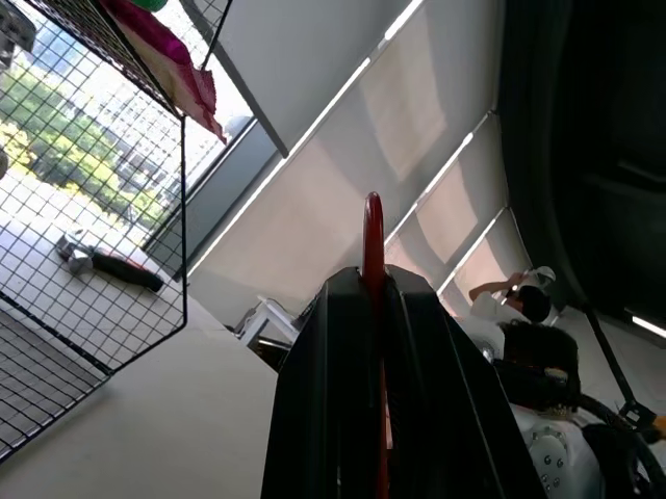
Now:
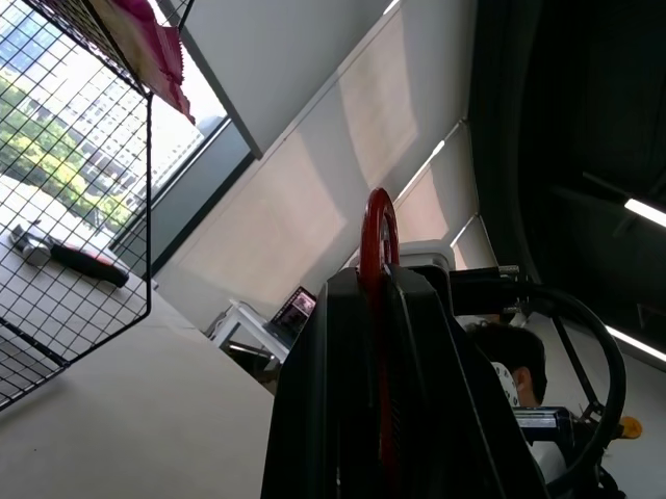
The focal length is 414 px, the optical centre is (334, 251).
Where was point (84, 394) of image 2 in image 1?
[129, 402]
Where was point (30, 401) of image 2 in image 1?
[81, 410]
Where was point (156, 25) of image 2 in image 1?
[192, 68]
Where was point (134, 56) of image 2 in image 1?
[169, 86]
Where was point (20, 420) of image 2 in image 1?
[75, 429]
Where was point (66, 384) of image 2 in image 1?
[112, 392]
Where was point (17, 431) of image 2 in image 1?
[73, 440]
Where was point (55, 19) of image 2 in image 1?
[96, 48]
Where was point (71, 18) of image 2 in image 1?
[111, 50]
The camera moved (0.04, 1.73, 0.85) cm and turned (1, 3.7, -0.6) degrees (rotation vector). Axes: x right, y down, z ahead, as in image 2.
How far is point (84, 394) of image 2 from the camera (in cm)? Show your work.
Same point in image 1: (129, 402)
Lens distortion: small
Without the rotation = (129, 402) rotated by (-1, -3.7, 0.6) degrees = (91, 413)
Shift in y = 413 - 394 = 19 px
Pixels from centre = 413 - 251 = 162 px
Depth = (focal length * move down - pixels from centre * move ahead) / shift = (414 * 1.73 - 162 * 0.85) / 19 = (716.22 - 137.7) / 19 = 578.52 / 19 = 30.4 cm
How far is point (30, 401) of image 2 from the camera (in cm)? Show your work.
Same point in image 1: (81, 410)
Lens distortion: small
Without the rotation = (81, 410) rotated by (-1, -3.7, 0.6) degrees = (39, 423)
Shift in y = 423 - 401 = 22 px
Pixels from centre = 423 - 251 = 172 px
Depth = (focal length * move down - pixels from centre * move ahead) / shift = (414 * 1.73 - 172 * 0.85) / 22 = (716.22 - 146.2) / 22 = 570.02 / 22 = 25.9 cm
